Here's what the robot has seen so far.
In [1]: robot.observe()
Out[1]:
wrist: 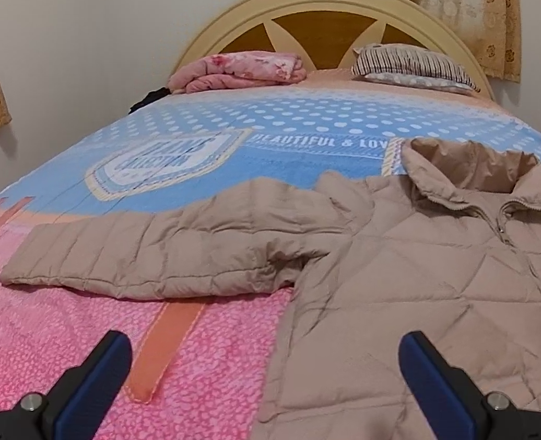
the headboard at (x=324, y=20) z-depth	1465 mm
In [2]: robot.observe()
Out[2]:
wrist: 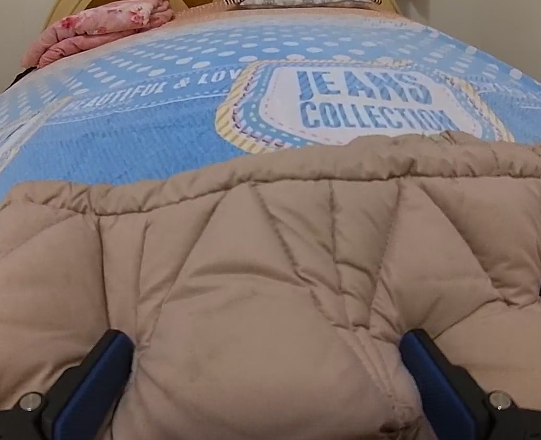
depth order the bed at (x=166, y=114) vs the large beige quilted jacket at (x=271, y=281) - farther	The bed
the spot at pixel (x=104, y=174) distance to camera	246 mm
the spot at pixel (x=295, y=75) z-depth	388 mm
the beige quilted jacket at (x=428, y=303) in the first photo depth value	206 mm
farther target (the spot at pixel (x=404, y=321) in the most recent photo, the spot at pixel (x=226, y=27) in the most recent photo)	The spot at pixel (x=226, y=27) in the most recent photo
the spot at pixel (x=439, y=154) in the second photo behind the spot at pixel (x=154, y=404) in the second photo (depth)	50 mm
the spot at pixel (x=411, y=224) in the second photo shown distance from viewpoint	112 mm
